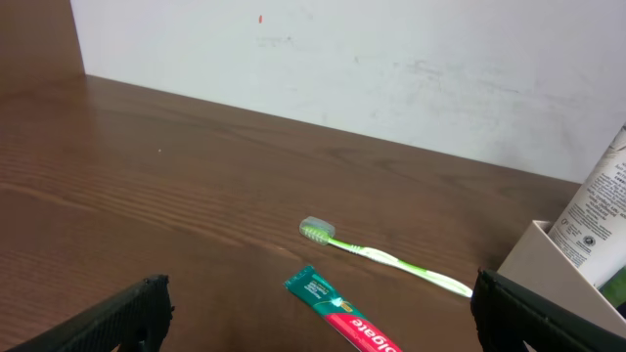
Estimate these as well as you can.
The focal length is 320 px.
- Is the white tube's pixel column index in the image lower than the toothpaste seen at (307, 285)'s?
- no
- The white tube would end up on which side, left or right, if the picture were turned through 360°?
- right
